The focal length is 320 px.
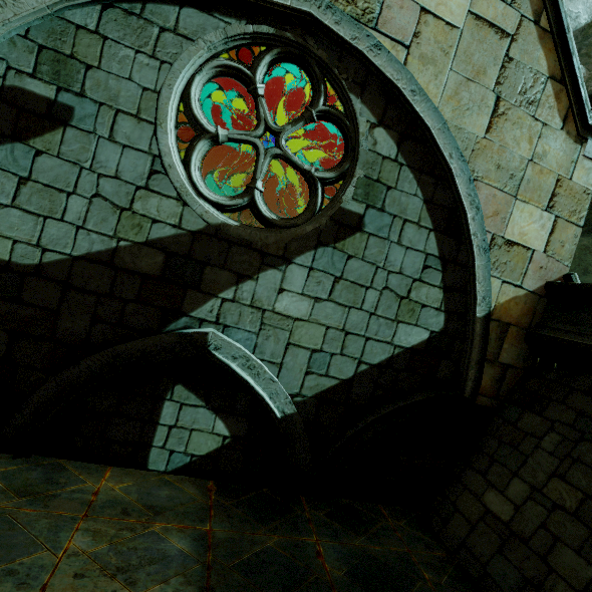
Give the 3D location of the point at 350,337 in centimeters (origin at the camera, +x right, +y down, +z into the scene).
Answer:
(88, 67, 516)

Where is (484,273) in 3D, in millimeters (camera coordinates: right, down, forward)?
(3187, -381, 5492)

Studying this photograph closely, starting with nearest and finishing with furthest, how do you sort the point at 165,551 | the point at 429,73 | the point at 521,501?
the point at 165,551, the point at 521,501, the point at 429,73

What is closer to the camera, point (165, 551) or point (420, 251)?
point (165, 551)

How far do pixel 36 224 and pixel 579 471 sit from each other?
7.80 metres

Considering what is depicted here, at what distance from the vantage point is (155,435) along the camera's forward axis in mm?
4504

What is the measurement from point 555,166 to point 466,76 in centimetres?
224

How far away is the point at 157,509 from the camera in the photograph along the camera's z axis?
3.93 metres

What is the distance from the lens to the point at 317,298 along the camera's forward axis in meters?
4.99

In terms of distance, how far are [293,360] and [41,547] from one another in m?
3.40

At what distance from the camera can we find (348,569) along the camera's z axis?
393 centimetres

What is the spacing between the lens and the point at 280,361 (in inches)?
195

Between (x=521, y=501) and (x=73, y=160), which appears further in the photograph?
(x=521, y=501)

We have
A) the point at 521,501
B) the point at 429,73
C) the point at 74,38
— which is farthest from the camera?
the point at 429,73

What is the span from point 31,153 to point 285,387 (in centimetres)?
460

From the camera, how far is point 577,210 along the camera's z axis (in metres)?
5.82

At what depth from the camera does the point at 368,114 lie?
486 cm

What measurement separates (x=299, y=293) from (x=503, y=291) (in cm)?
362

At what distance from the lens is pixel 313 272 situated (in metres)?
4.92

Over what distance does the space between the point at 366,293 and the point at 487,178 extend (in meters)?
2.79

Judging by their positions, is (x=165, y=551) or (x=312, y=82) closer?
(x=165, y=551)

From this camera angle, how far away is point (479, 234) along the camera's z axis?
540 cm

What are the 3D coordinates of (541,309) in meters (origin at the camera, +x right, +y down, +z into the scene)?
(4.42, 0.25, 5.86)
